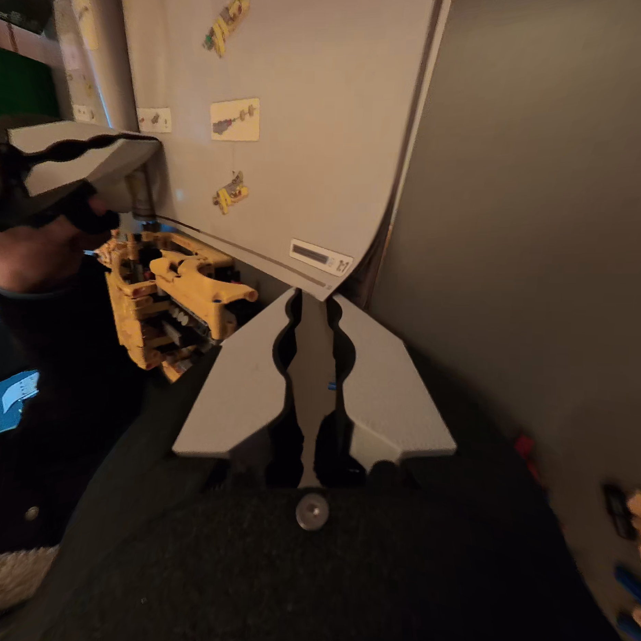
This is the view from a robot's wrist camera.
Measured from the camera, pixel 339,305 is 4.7 inches away.
In this image, the depth of pixel 150,79 is roughly 8.7 inches.
The distance from the camera to pixel 13,528 is 12.7 inches.
